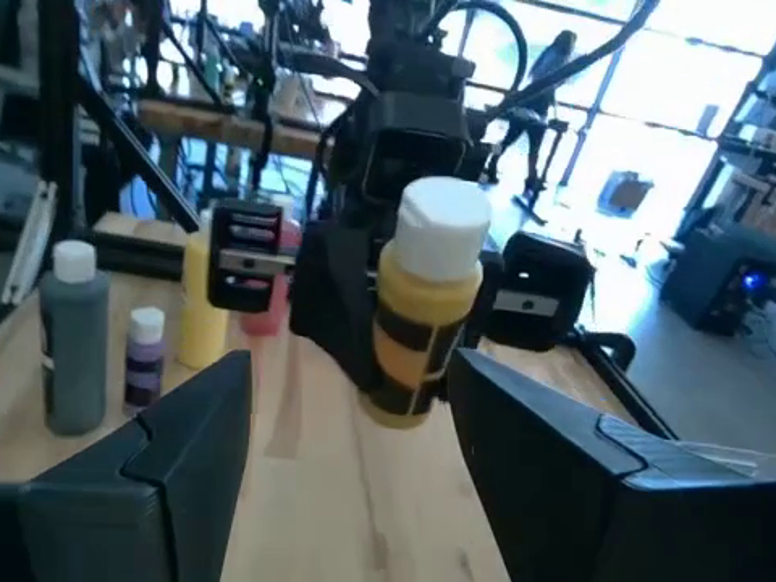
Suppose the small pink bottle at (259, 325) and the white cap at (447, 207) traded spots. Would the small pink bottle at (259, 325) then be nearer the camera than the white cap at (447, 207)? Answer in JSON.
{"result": "yes"}
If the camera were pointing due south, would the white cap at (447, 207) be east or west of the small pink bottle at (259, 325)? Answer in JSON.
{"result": "west"}
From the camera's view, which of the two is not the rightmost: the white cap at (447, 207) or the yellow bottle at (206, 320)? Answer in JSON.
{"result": "the yellow bottle"}
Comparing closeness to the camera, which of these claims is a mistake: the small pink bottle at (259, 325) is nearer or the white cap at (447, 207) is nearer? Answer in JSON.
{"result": "the small pink bottle is nearer"}
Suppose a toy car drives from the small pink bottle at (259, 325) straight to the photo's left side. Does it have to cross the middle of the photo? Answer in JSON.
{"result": "no"}
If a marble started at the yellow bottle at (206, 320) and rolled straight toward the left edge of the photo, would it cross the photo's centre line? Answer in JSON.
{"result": "no"}
